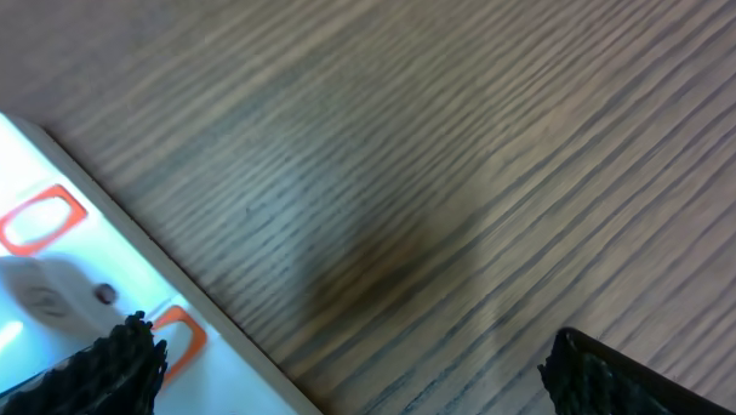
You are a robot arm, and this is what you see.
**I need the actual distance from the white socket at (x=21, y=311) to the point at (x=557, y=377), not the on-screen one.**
4.9 in

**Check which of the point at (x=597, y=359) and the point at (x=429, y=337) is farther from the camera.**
the point at (x=429, y=337)

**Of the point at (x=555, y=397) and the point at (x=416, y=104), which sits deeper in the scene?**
the point at (x=416, y=104)

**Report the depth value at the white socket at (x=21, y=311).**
3.4 in

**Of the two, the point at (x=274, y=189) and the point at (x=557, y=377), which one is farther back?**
the point at (x=274, y=189)

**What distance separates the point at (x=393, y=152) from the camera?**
5.9 in

